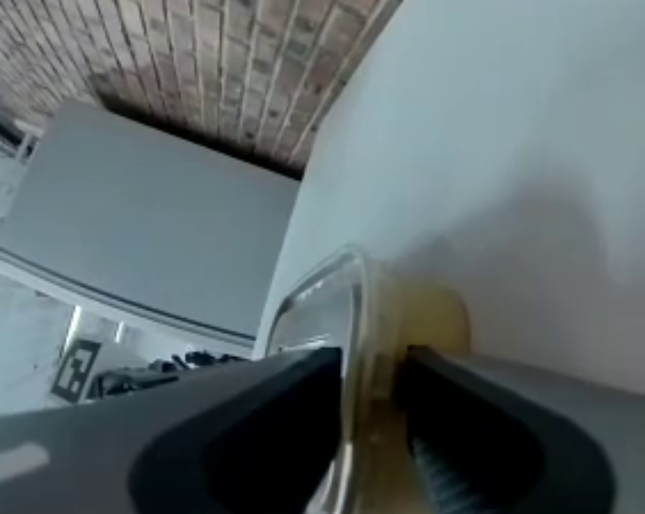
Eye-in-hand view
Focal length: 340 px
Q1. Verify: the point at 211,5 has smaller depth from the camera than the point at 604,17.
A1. nope

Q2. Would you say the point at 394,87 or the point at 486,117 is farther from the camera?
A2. the point at 394,87

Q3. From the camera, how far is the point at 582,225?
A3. 100 mm

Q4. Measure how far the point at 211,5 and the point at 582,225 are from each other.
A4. 635 mm

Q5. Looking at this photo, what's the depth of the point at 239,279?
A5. 975 mm

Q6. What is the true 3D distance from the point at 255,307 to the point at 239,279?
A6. 87 mm

